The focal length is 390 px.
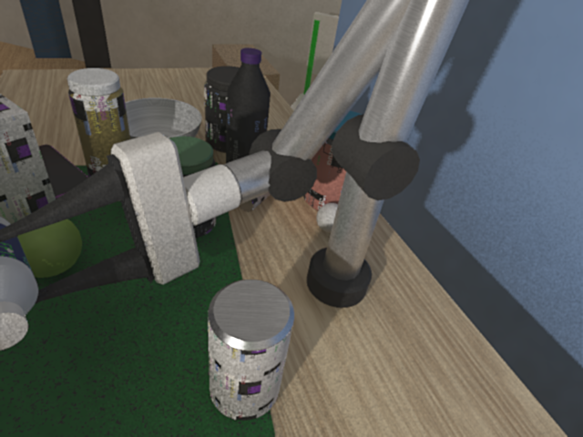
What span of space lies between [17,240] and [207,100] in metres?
0.399

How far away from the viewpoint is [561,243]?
1.930ft

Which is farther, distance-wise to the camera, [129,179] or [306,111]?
[306,111]

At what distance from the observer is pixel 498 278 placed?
27.71 inches

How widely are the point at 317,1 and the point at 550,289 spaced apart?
238.8 centimetres

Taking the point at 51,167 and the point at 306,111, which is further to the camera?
the point at 51,167

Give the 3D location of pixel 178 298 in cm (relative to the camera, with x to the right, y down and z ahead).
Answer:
(-12.9, 9.1, 44.7)

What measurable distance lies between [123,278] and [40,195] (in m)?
0.193

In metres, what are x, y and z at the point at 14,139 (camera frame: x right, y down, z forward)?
(-0.291, -0.083, 0.410)

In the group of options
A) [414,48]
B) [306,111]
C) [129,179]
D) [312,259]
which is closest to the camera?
[414,48]

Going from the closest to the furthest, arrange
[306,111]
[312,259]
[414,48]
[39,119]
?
[414,48]
[306,111]
[312,259]
[39,119]

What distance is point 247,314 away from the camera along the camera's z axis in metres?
0.295

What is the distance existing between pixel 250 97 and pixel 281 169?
209 mm

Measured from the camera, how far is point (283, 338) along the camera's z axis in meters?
0.288

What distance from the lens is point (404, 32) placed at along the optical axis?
0.973 ft

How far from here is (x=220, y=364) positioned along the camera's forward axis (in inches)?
11.86

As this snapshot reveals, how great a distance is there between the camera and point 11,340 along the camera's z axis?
10.40 inches

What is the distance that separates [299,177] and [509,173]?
1.388 feet

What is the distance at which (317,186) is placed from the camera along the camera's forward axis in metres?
0.574

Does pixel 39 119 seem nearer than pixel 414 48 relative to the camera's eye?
No

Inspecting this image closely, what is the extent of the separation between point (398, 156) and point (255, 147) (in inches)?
6.66

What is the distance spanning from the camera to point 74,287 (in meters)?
0.336

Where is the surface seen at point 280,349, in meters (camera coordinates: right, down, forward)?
(-0.009, 0.098, 0.294)
